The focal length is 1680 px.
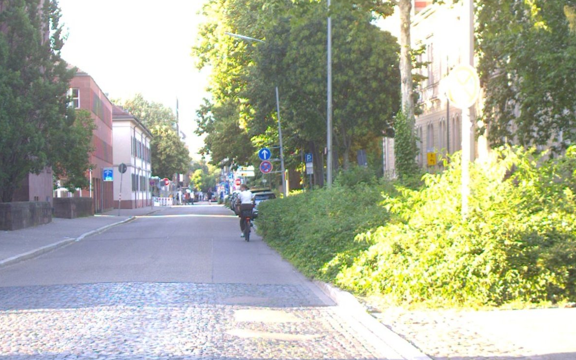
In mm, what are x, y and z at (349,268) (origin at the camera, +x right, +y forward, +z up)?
(955, 25850, -1358)

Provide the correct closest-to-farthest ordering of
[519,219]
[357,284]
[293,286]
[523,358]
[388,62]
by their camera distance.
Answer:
[523,358] < [519,219] < [357,284] < [293,286] < [388,62]

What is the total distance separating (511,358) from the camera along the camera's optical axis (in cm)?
1421

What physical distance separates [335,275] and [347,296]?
2.56 m

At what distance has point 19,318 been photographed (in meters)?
19.1

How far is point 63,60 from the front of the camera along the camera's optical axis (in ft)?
226

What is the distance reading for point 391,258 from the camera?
23.0 metres

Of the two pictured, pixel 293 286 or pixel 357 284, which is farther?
pixel 293 286

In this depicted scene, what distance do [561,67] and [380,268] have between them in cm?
3819

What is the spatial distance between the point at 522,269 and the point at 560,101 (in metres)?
51.5

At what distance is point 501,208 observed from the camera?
20.6m

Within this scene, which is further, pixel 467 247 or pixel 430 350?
pixel 467 247

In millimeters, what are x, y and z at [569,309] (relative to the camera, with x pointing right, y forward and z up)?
(3150, 18894, -1440)

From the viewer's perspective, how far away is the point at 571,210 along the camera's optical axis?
2278 centimetres

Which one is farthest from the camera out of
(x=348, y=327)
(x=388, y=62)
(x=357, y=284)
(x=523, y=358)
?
(x=388, y=62)

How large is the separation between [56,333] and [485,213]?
6.31 meters

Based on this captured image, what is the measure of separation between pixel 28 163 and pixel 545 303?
47035mm

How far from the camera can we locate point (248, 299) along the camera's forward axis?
22.5m

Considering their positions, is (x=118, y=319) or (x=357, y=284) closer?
(x=118, y=319)

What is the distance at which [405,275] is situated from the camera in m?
22.1

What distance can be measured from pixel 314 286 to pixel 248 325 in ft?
24.7

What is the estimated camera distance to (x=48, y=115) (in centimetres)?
6589

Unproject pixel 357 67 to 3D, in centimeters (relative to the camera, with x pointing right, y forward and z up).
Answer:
(250, 6090, 404)
